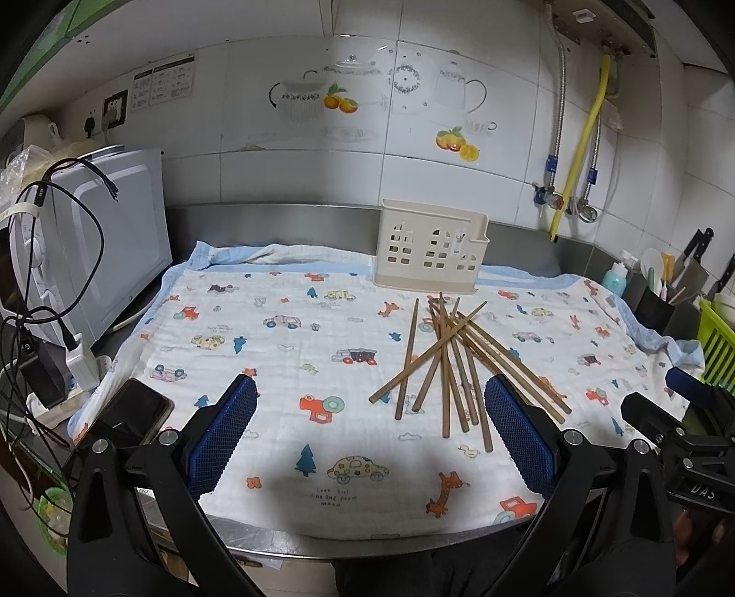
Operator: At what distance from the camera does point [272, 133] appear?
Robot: 45.0 cm
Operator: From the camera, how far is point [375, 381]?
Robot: 30.6 cm
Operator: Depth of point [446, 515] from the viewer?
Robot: 17.4 cm
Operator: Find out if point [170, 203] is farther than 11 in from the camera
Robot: yes
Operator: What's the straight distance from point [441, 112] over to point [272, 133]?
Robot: 33.0 cm
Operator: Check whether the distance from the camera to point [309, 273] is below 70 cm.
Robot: yes
